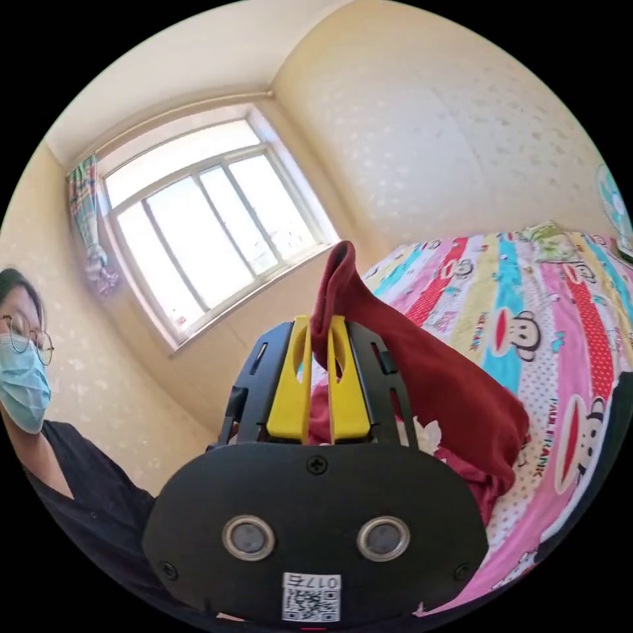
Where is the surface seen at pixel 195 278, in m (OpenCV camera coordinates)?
(-1.178, -0.435, 1.534)

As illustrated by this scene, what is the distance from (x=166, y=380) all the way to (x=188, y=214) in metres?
1.621

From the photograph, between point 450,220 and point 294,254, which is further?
point 294,254

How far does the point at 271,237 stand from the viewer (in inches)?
72.58

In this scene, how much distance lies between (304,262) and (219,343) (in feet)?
3.688

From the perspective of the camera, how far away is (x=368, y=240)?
2051 millimetres

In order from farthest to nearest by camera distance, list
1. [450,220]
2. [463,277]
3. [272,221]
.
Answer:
[272,221] > [450,220] > [463,277]

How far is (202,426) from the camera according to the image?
4.915 feet

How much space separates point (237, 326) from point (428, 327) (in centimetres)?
149.9

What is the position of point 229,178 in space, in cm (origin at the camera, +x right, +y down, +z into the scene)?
(-96.9, -158.9, 152.4)

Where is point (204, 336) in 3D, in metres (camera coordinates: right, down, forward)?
(-1.023, 0.115, 1.488)

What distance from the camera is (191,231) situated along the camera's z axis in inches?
56.81

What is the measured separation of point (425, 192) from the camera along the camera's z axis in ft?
3.990

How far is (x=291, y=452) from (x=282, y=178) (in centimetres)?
248.9

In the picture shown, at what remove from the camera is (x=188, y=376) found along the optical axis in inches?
57.09

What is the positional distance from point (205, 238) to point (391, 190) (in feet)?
6.141

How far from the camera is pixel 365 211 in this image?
5.933 ft

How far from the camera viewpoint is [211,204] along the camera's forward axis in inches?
58.47

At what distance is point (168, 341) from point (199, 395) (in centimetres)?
59.2

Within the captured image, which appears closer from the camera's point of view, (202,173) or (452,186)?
(452,186)

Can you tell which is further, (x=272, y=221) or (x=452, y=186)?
(x=272, y=221)

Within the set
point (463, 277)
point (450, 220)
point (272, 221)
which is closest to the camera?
point (463, 277)

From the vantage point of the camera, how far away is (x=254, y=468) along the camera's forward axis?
43 millimetres
